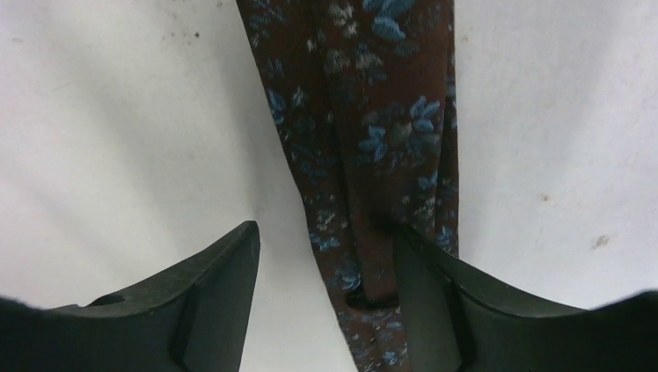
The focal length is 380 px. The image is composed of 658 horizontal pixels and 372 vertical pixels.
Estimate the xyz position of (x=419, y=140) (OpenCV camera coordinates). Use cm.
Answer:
(2.8, -1.4, 11.9)

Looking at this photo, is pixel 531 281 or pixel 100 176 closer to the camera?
pixel 100 176

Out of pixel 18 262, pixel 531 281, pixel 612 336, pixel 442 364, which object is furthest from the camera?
pixel 531 281

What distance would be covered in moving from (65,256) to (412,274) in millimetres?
150

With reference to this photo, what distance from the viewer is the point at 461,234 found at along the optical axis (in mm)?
170

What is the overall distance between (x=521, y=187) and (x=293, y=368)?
202 mm

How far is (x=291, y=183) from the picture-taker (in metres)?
0.14

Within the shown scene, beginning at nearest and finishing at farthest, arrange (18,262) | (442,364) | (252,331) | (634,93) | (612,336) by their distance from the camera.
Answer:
(612,336), (442,364), (634,93), (18,262), (252,331)

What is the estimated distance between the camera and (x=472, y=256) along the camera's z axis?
0.600ft

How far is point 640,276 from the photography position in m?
0.21

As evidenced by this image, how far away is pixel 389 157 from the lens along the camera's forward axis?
0.12 m

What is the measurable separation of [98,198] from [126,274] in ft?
0.17

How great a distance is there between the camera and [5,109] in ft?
0.37

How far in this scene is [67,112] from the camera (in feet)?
0.38

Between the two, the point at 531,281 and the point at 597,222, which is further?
the point at 531,281

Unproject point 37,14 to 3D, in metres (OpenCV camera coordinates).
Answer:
(-0.073, -0.043, 0.095)

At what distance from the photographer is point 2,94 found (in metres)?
0.11

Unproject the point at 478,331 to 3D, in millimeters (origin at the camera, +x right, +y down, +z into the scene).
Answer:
(25, 25, 64)

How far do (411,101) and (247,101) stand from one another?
49 mm

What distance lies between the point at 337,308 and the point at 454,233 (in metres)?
0.07

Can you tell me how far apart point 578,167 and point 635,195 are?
0.04 metres

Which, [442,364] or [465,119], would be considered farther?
[465,119]

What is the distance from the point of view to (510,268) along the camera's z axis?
0.19 m
